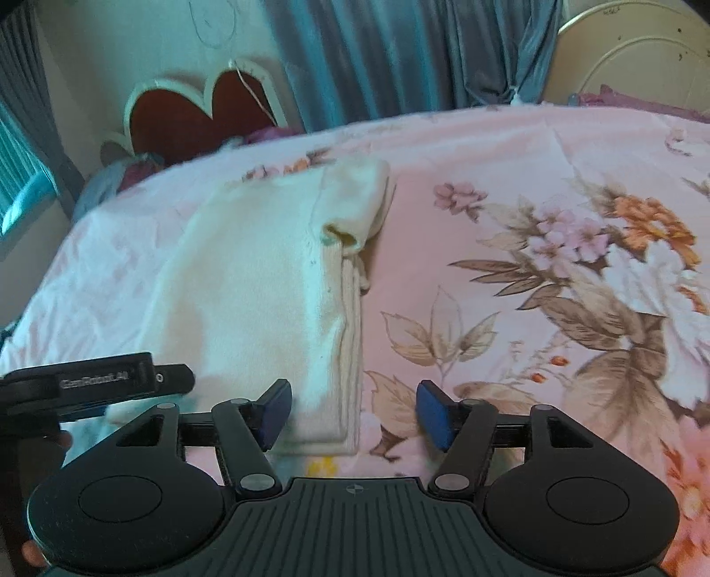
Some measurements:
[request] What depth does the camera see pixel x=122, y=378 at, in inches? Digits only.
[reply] 5.0
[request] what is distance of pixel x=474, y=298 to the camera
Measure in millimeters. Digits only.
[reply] 202
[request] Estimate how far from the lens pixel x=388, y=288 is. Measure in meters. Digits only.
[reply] 0.223
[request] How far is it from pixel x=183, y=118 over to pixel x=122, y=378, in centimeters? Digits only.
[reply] 187.4
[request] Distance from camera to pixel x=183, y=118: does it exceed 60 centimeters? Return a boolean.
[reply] True
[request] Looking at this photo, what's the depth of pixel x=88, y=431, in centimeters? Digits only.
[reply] 20.2
